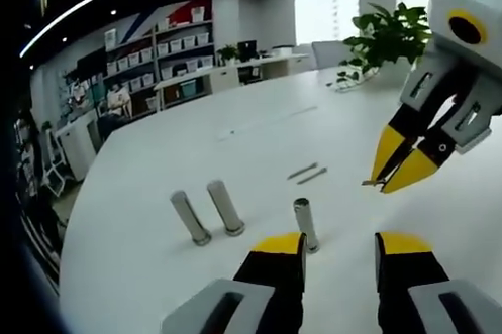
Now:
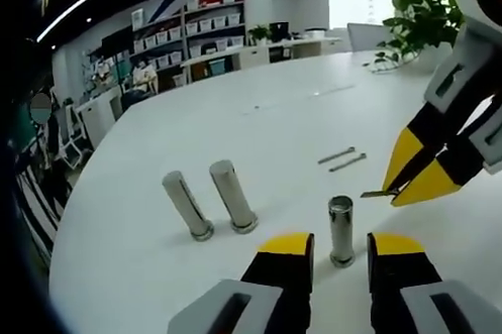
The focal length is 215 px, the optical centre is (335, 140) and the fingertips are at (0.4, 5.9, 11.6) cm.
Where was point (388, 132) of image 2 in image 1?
[354, 145]
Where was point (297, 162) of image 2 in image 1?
[270, 179]
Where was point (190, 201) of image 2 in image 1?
[192, 213]
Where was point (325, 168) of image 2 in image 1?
[294, 181]
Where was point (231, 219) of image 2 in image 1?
[225, 225]
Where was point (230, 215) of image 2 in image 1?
[224, 222]
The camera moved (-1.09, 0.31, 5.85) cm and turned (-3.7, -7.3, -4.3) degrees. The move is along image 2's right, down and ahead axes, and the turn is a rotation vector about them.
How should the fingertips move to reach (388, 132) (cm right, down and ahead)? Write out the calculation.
In image 1: (354, 145)
Lens distortion: too large to triangulate
Depth ~ 31.8 cm
Right of the camera ~ 8.0 cm
Down from the camera ~ -1.2 cm
From the fingertips = (right, down, depth) - fingertips = (8.0, -1.2, 31.8) - (0.4, 5.9, 11.6) = (7.6, -7.1, 20.2) cm
If I closed now, would that point be between the fingertips? no
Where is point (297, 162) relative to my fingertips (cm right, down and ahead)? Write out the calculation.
In image 1: (270, 179)
Lens distortion: small
Without the rotation = (270, 179) rotated by (3.7, 7.3, 4.3) degrees = (297, 160)
Disparity in y = 160 - 162 = -2 px, too small to triangulate
Depth ~ 25.6 cm
Right of the camera = (x - centre x) * depth / focal length = (297 - 335) * 25.6 / 215 = -4.5 cm
Down from the camera = (y - centre y) * depth / focal length = (162 - 140) * 25.6 / 215 = 2.6 cm
From the fingertips = (right, down, depth) - fingertips = (-4.5, 2.6, 25.6) - (0.4, 5.9, 11.6) = (-4.9, -3.3, 14.0) cm
If I closed now, would that point be between the fingertips? no
